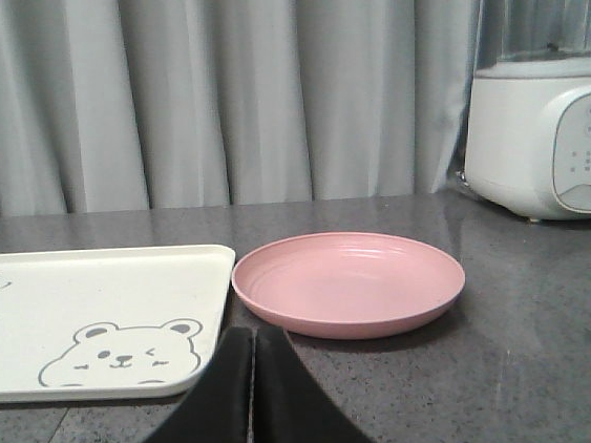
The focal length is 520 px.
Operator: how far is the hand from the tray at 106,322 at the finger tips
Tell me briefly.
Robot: That's about 352 mm.
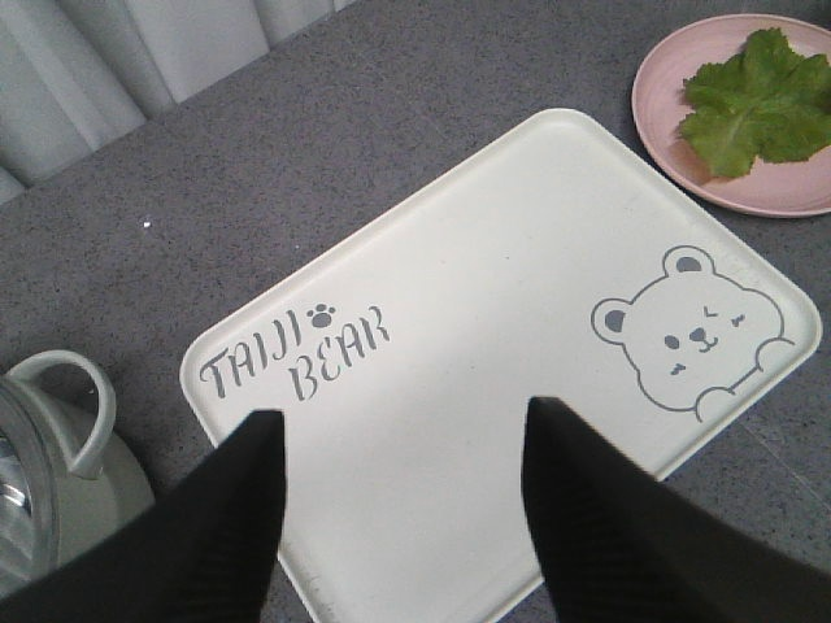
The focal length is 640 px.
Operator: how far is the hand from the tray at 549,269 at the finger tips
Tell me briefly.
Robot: That's about 372 mm.
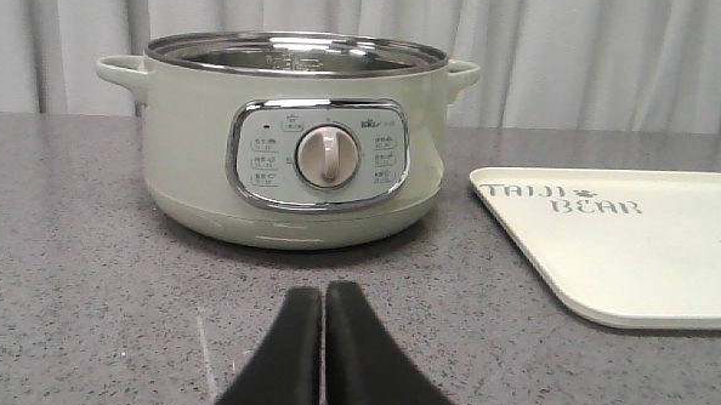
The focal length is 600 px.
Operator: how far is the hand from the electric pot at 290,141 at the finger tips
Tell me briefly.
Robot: That's about 259 mm.
